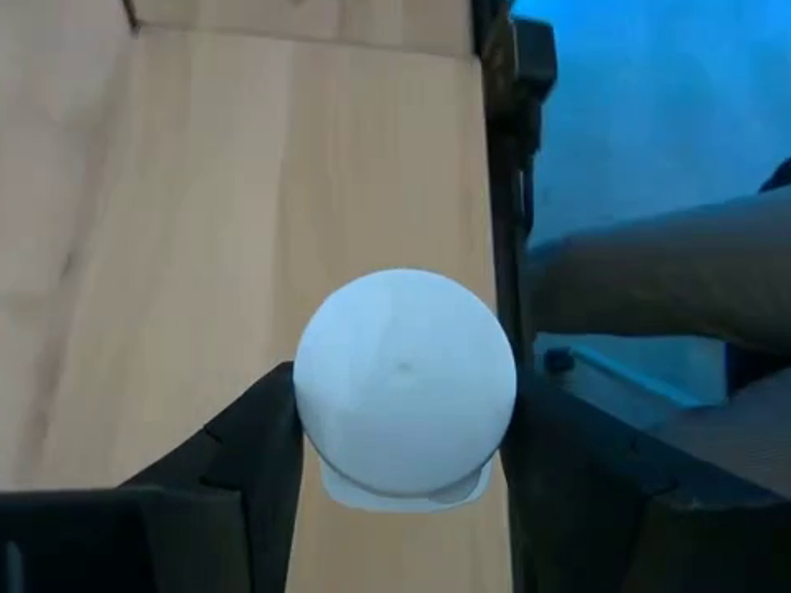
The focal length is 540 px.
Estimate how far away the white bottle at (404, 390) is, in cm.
9.1
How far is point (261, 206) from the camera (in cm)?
27.1
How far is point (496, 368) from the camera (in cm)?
9.2
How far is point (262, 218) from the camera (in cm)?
26.9
